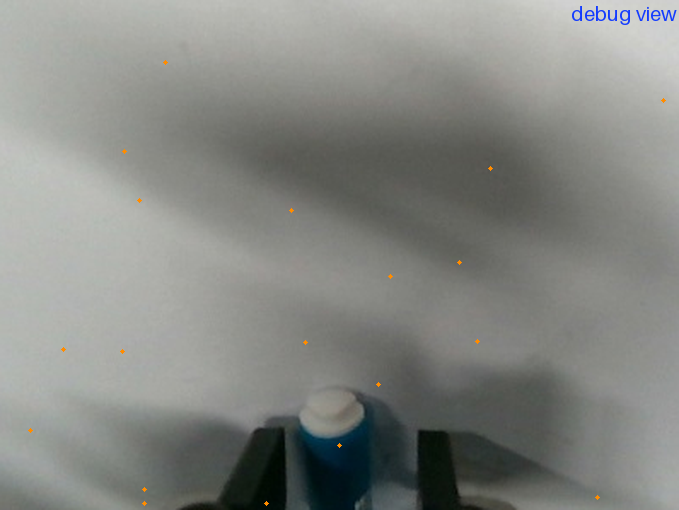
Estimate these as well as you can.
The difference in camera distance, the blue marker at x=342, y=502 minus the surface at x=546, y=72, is 0.024 metres.
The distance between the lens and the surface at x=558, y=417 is 0.158 metres.
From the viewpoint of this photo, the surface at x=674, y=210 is 0.140 metres away.
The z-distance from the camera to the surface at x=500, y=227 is 0.146 metres.
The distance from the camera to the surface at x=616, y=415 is 0.156 metres.
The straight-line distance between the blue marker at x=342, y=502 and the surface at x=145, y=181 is 0.088 metres.
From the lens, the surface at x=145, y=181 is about 0.154 metres away.
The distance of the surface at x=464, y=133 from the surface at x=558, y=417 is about 0.073 metres.
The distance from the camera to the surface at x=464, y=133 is 0.141 metres.
